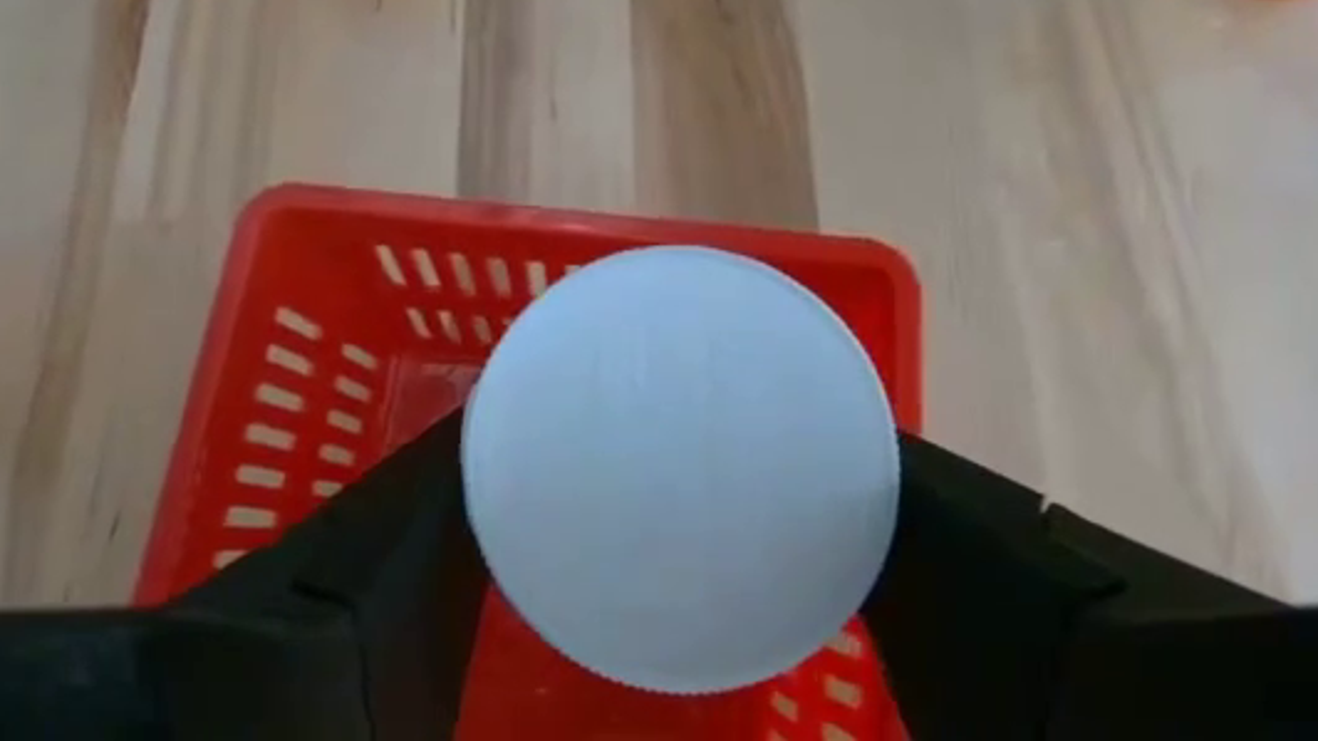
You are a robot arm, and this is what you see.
<question>Confirm or deny: the pill bottle is wider than 110 mm.</question>
<answer>No</answer>
